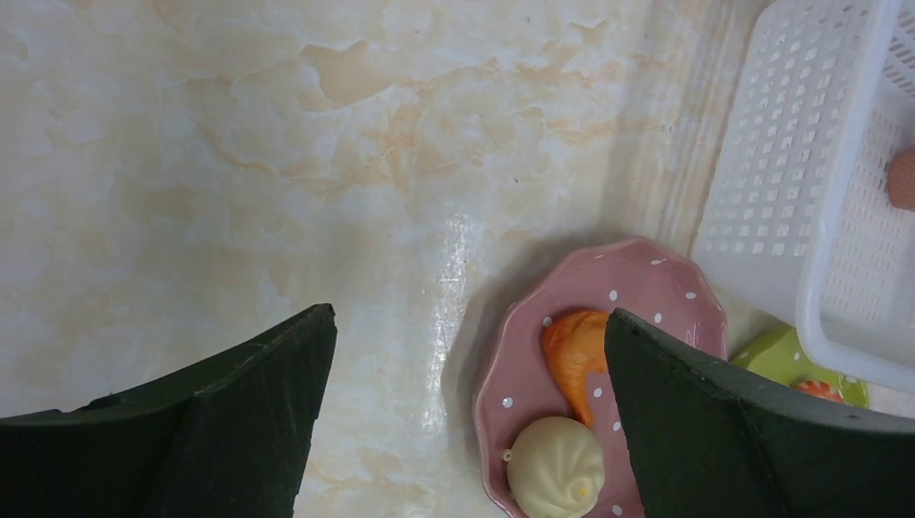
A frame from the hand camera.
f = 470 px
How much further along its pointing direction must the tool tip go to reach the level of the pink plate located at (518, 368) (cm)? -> about 4.5 centimeters
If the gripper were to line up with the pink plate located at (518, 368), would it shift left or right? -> right
